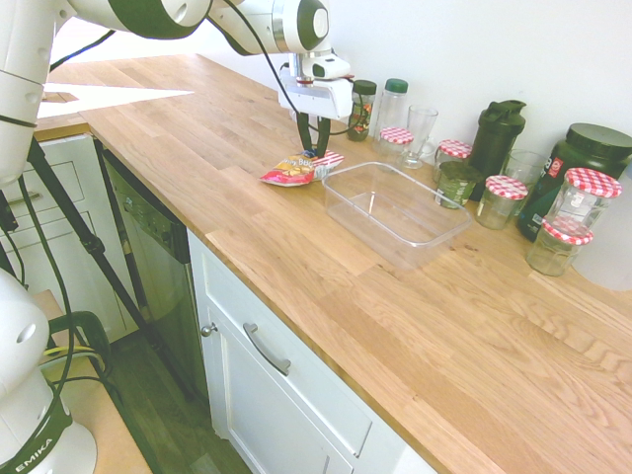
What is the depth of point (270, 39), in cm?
66.4
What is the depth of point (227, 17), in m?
0.617
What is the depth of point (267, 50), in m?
0.693
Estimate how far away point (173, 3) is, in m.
0.307
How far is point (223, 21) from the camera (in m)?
0.618
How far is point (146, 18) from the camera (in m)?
0.308
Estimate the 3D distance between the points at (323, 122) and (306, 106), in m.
0.053
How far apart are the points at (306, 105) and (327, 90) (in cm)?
7.3
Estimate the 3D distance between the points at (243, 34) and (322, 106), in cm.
20.2
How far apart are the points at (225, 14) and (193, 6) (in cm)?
33.0
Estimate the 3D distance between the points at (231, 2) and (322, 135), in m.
0.369
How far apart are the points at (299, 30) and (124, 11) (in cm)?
39.0
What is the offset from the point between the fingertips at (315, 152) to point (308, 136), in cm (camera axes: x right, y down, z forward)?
-1.6, -3.7, 0.0
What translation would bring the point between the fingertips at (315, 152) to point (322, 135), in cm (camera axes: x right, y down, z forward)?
1.5, -2.4, -5.9
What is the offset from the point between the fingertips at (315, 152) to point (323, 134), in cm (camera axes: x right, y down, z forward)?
1.7, -2.6, -5.9
